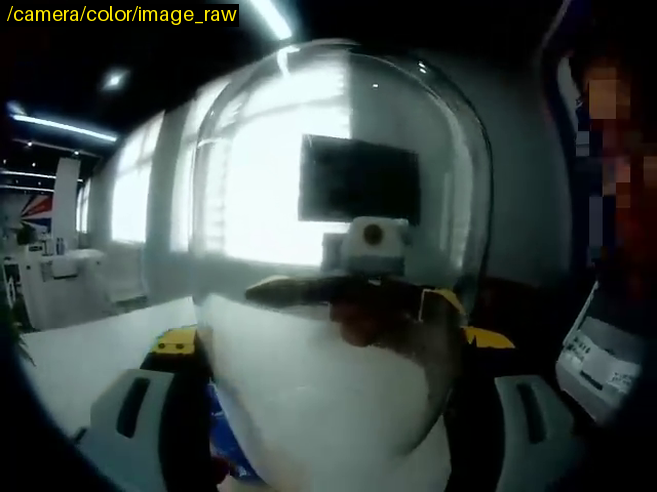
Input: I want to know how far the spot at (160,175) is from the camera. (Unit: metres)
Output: Roughly 1.83 meters from the viewpoint.
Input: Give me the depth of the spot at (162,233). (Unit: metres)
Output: Somewhere near 1.77 meters.
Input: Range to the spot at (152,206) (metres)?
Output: Somewhere near 1.84 meters.
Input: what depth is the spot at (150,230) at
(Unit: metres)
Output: Approximately 1.83 meters.
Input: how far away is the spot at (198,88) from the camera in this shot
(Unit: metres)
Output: It's 1.77 meters away.
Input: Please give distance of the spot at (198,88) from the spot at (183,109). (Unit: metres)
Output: About 0.31 meters, straight-line.
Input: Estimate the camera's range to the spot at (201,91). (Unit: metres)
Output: The camera is 1.75 meters from the spot at (201,91).
